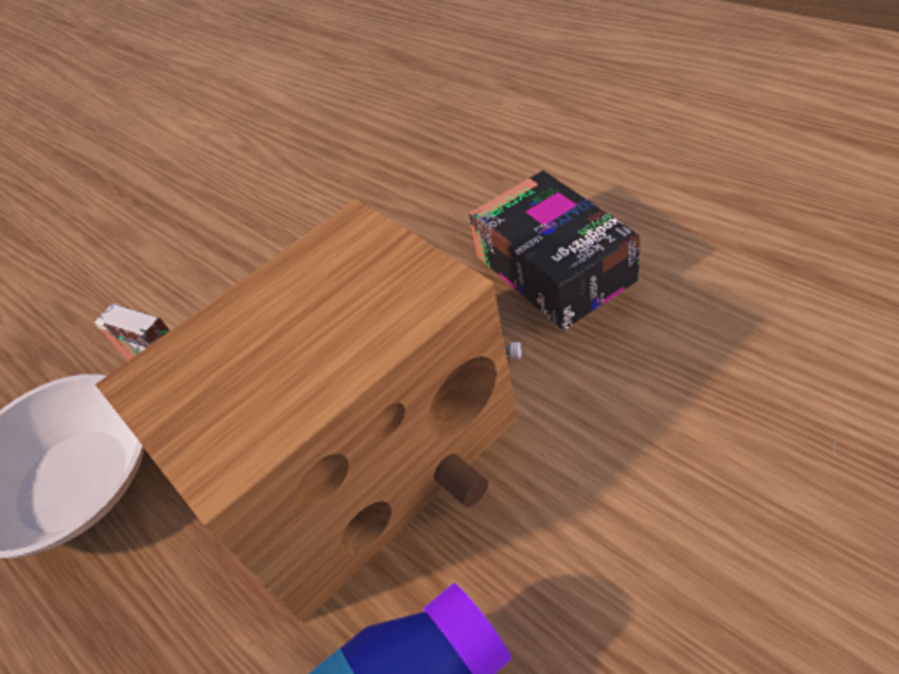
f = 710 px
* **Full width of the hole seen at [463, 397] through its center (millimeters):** 36
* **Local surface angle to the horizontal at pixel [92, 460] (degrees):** 0
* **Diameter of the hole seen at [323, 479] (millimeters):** 20
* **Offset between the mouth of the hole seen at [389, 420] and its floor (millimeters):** 4
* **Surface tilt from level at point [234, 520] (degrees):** 90
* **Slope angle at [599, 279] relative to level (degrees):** 90
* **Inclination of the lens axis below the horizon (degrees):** 49
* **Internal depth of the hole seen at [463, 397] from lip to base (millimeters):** 18
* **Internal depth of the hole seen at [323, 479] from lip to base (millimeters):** 5
